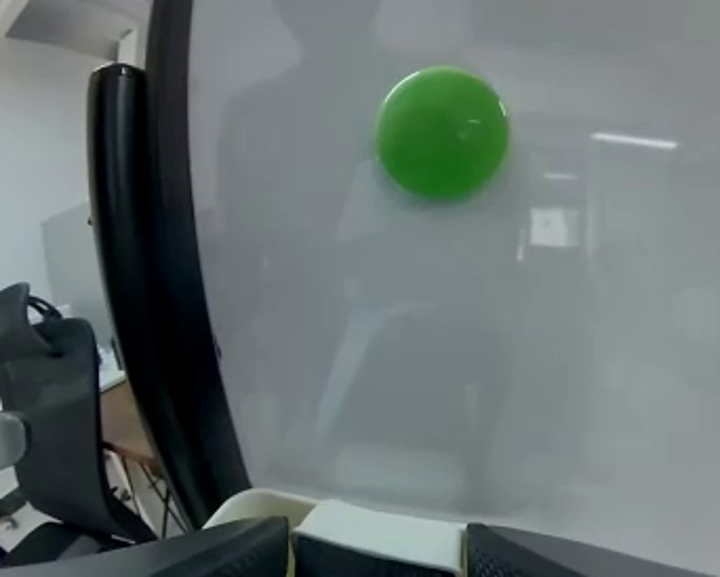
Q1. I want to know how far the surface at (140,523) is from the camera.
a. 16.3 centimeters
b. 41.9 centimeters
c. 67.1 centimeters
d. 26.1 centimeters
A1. c

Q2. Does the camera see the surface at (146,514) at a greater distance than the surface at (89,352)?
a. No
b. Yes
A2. b

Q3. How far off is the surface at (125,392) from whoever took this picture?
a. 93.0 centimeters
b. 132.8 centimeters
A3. a

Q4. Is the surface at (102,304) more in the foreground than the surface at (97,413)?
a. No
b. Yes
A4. a

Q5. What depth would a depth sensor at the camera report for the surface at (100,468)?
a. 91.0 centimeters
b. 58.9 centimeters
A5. b

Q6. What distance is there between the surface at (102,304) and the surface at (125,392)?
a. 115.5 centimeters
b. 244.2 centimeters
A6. a

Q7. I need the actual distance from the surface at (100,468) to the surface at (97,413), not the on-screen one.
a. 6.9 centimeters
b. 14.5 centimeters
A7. b

